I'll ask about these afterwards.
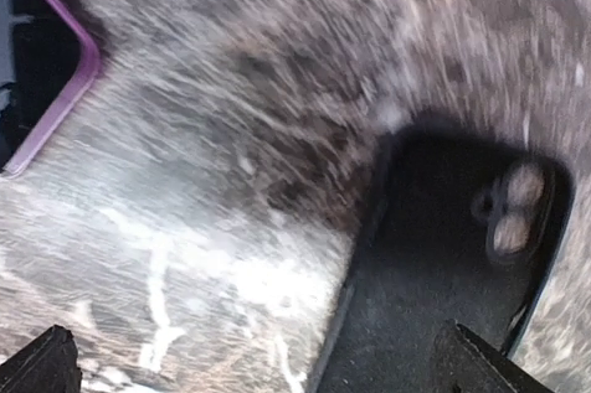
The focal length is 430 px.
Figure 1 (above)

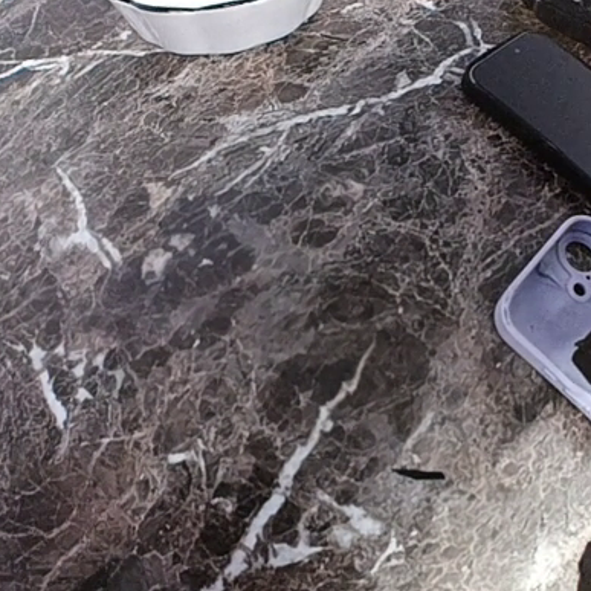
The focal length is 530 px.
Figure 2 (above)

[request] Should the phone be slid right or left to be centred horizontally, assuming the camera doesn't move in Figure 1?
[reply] Right.
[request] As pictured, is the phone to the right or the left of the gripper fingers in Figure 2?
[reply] Right.
